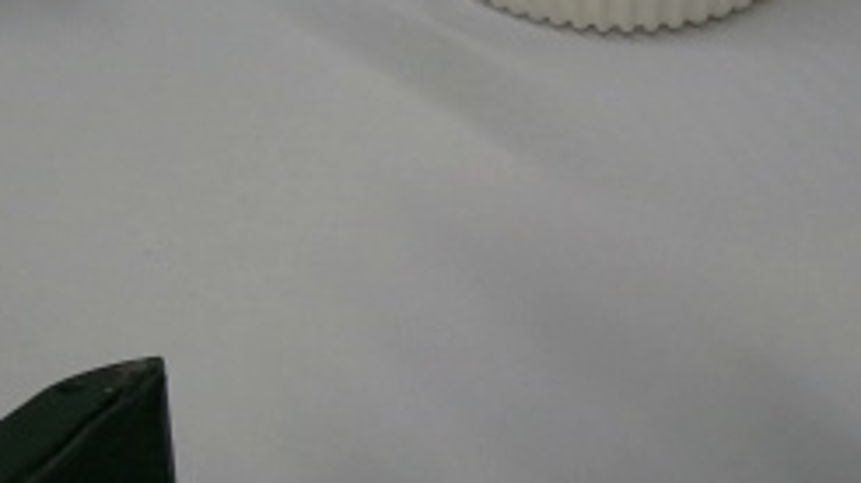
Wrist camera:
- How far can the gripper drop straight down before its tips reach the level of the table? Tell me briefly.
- The tips are 0.05 meters up.
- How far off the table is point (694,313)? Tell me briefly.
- It's 0.00 meters up.
